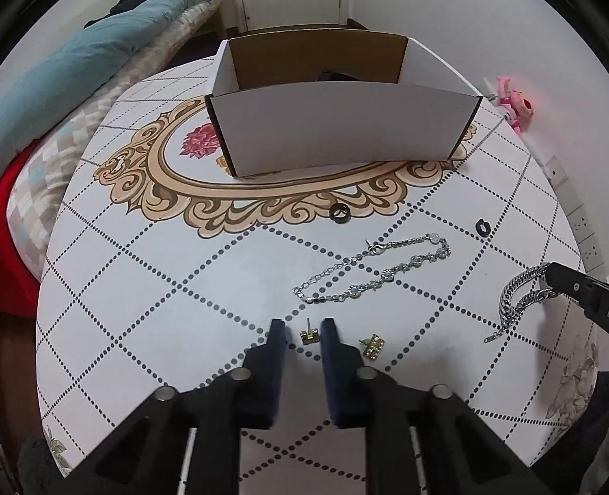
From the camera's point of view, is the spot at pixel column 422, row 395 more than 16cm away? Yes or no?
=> No
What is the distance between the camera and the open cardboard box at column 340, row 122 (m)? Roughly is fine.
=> 0.14m
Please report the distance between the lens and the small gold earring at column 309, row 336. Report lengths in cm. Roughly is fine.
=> 13cm
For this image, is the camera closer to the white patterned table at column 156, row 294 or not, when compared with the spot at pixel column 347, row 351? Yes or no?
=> No
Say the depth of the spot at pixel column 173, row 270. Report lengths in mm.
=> 141mm
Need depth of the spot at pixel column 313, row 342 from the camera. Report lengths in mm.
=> 124mm
